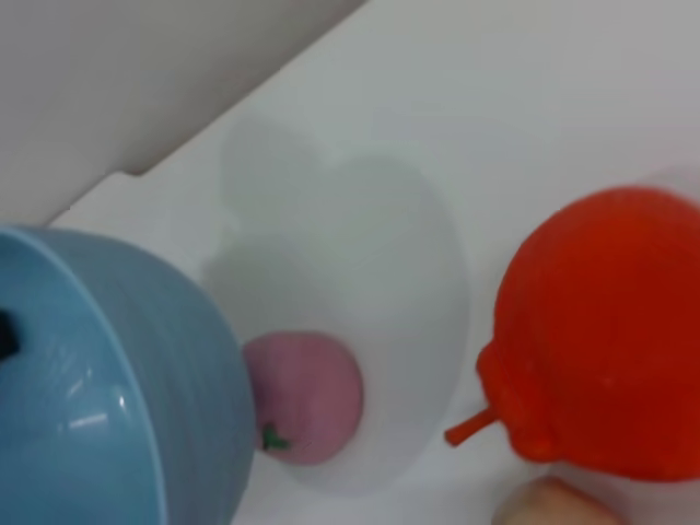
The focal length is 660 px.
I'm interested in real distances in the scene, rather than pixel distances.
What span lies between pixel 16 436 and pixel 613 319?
0.27m

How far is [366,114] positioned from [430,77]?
0.04 m

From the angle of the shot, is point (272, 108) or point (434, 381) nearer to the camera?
point (434, 381)

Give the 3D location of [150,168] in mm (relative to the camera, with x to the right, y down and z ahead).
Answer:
(-170, -78, 546)

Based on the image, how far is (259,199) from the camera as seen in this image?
1.280 feet

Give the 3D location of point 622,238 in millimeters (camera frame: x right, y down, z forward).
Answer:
(70, -7, 177)

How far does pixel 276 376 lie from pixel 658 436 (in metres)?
0.16

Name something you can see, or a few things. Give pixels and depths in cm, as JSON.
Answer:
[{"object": "pink bun", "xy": [303, 397], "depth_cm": 28.2}]

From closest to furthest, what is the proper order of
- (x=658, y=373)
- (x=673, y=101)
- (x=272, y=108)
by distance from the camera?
1. (x=658, y=373)
2. (x=673, y=101)
3. (x=272, y=108)

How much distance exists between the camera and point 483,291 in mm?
268

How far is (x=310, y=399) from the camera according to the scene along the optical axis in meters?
0.28

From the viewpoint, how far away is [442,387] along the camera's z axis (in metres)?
0.27

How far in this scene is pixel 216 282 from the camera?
407mm

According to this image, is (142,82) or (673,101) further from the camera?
(142,82)

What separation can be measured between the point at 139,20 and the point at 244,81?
8.3 centimetres

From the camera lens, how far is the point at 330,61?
368 millimetres

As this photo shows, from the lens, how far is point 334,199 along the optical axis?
1.126 feet

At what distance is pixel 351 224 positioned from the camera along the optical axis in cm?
33.0
